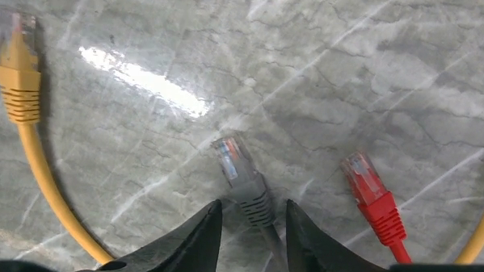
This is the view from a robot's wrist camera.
### Which side edge of the image is the red plug seen at 376,205 not nearer to than the yellow plug seen at 19,77, left or right?
left

### For someone facing the camera, would it be right to tell them the yellow plug seen at 19,77 is on their right compared to the red plug seen at 376,205?
yes

